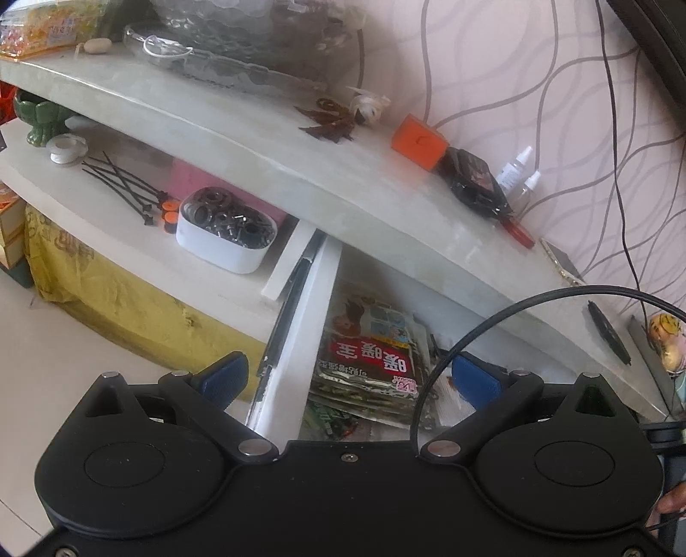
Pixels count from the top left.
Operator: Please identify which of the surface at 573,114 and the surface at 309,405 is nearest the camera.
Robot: The surface at 309,405
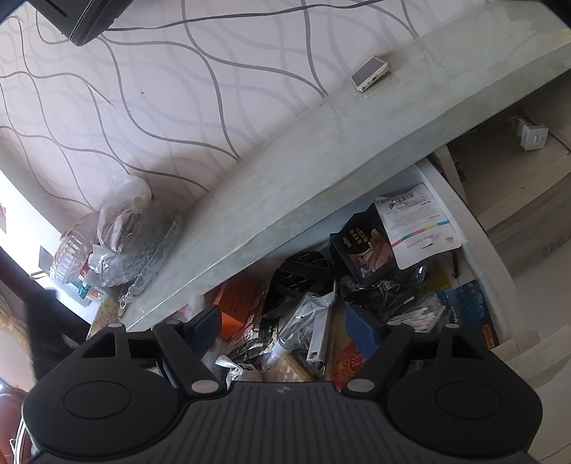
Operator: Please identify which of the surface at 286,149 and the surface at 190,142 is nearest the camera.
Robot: The surface at 286,149
